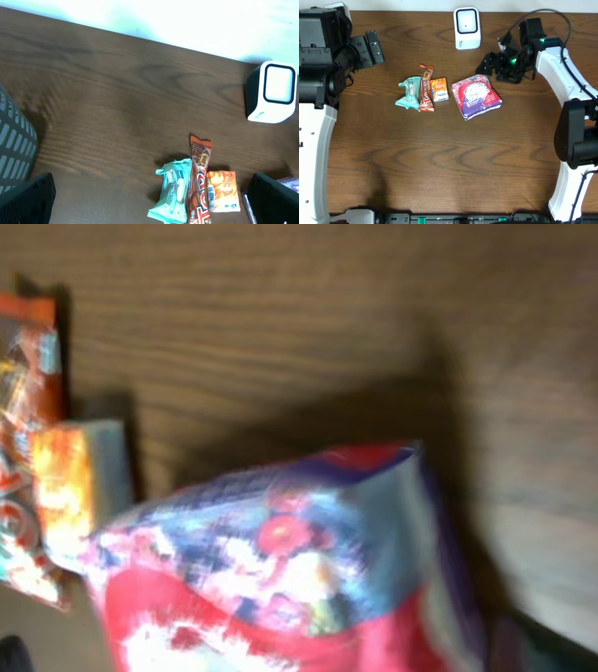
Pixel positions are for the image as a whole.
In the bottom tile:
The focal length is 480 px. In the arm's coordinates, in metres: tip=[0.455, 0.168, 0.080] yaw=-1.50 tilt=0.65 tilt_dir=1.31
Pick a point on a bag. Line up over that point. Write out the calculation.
Bag: pixel (295, 610)
Going straight down, the gripper lands at: (319, 606)
Offset right in the image ≈ -0.006 m
Offset up in the image ≈ -0.003 m
Image right, in the arm's axes = (cos(yaw), sin(yaw)) = (cos(-1.50), sin(-1.50)) = (0.071, -0.997)
Image up, in the arm's axes = (-sin(yaw), cos(yaw)) = (0.997, 0.071)
Move = offset right * image right + offset up * image up = -0.006 * (0.071, -0.997) + (-0.003) * (0.997, 0.071) = (-0.003, 0.006) m
New position = tip + move = (0.455, 0.168) + (-0.003, 0.006) = (0.452, 0.174) m
Length of the move = sqrt((-0.003)^2 + 0.006^2) = 0.007 m
Lined up before moving (within 0.02 m)? 0.007 < 0.02, so yes
